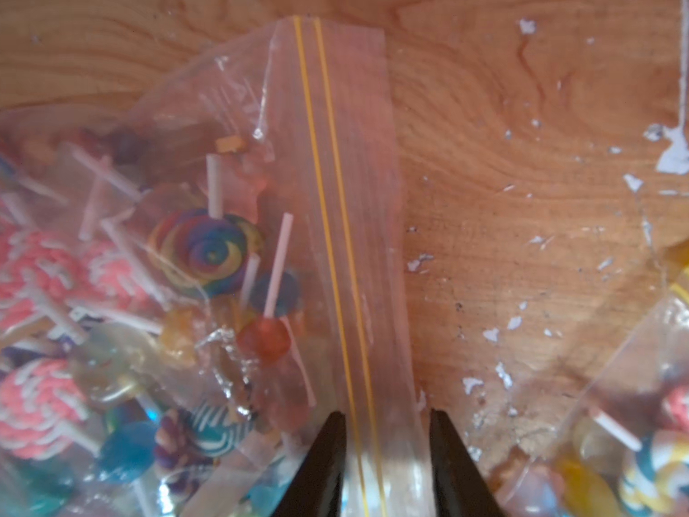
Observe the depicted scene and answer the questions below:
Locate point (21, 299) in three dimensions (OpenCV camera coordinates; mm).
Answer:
(-94, 11, 103)

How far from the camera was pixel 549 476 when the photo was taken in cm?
9.5

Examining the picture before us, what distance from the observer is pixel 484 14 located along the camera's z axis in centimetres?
8.7

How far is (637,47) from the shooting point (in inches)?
3.13

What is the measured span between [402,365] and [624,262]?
0.08 m

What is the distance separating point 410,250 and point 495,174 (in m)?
0.04

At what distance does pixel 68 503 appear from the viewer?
10.4cm

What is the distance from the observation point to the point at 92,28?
0.11 meters

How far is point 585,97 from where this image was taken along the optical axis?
3.29 inches

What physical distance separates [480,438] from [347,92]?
0.12 meters

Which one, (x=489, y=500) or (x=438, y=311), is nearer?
(x=489, y=500)

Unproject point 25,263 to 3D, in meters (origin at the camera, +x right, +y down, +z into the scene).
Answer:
(-0.094, 0.001, 0.104)

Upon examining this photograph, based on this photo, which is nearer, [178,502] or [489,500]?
[489,500]

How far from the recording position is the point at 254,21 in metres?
0.10

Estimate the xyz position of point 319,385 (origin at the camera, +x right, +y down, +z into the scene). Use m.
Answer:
(-0.008, 0.041, 0.107)

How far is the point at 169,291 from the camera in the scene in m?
0.11

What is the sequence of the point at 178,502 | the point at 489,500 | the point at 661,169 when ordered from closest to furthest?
the point at 489,500
the point at 661,169
the point at 178,502

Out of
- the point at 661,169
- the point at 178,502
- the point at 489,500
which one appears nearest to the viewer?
the point at 489,500

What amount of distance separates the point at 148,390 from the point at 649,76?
177mm

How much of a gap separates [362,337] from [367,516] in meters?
0.06

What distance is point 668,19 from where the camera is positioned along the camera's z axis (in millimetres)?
77

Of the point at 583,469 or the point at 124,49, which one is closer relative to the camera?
the point at 583,469

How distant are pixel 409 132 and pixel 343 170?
0.02 meters
